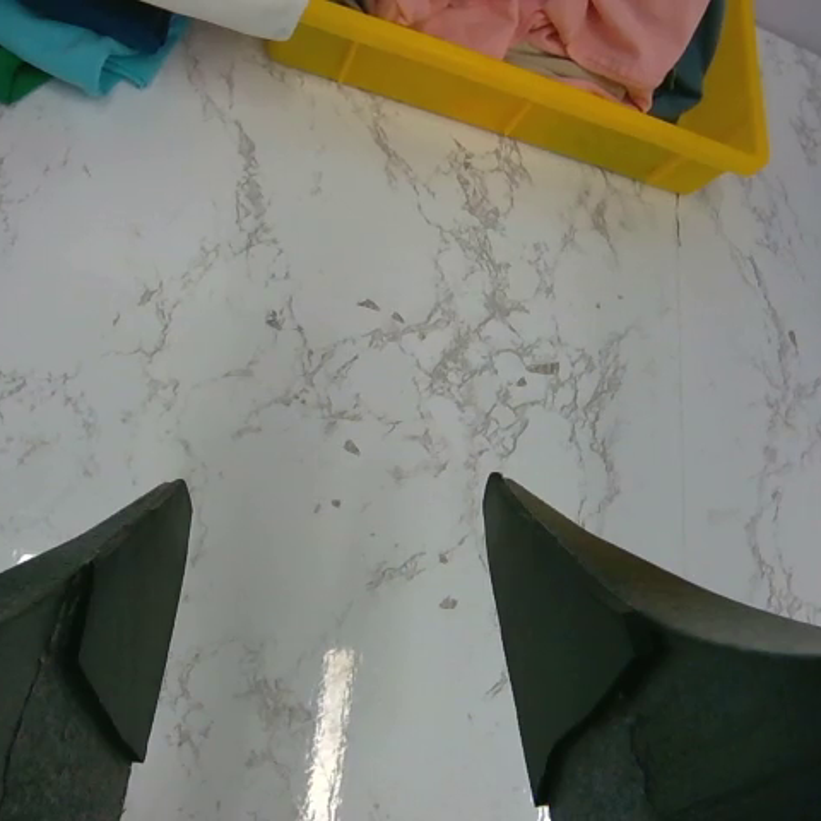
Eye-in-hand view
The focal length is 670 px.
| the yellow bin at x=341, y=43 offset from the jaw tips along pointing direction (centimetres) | 36 |
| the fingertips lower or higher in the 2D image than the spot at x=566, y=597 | higher |
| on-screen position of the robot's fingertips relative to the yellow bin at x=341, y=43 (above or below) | below |
